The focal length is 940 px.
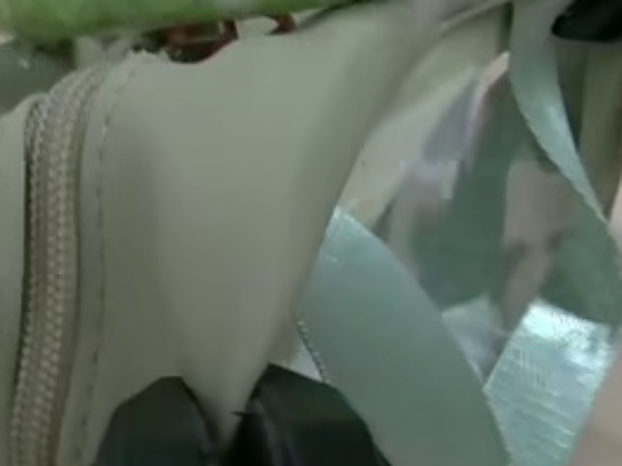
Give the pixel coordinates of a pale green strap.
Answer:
[452,389]

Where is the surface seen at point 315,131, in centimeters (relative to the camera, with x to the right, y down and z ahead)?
(0.0, -1.2, 11.4)

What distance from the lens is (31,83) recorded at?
0.138 m

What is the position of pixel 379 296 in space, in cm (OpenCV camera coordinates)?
(0.9, 0.9, 13.0)

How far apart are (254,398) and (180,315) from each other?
0.050ft

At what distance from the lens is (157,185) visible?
106mm

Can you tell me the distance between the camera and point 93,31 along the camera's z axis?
0.140 meters

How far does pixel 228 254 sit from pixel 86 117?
1.12 inches

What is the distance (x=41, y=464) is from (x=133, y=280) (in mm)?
25

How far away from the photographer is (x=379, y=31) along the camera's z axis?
0.141m

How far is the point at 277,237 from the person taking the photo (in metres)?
0.100

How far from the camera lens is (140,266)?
0.103 metres

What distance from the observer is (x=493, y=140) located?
24.3 cm

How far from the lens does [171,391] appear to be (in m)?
0.086

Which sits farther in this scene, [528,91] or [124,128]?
[528,91]

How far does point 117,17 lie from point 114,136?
0.113 feet
